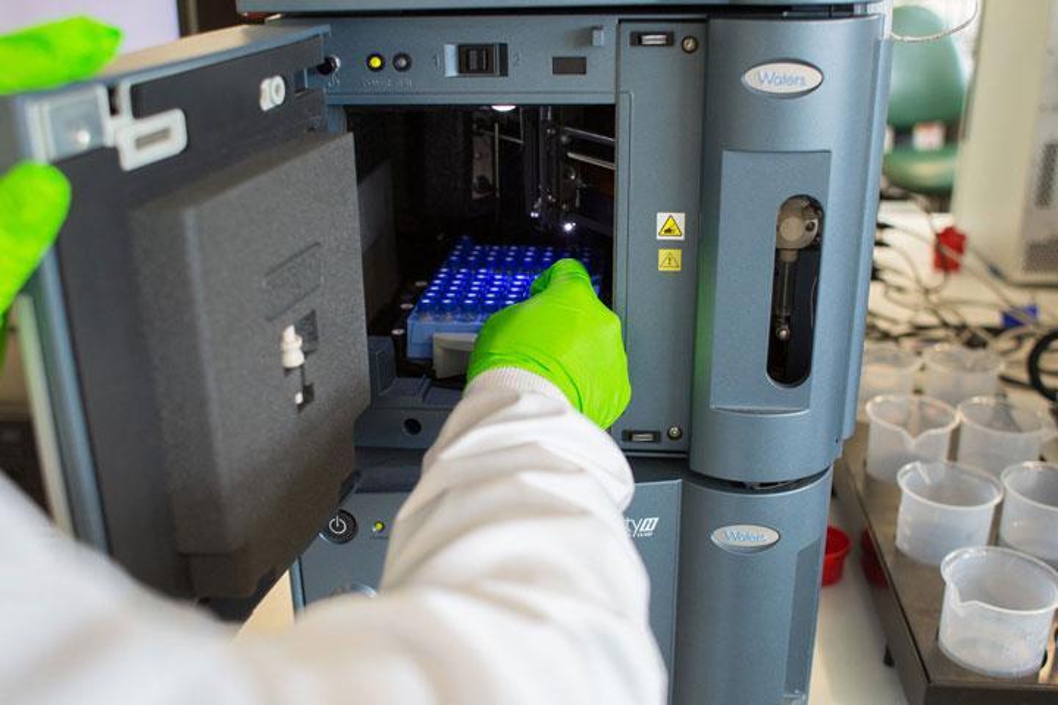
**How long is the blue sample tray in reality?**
I'd say 13.2 centimetres.

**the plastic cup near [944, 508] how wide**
Just about 7.2 centimetres.

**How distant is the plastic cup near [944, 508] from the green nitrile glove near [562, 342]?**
Close to 36.9 centimetres.

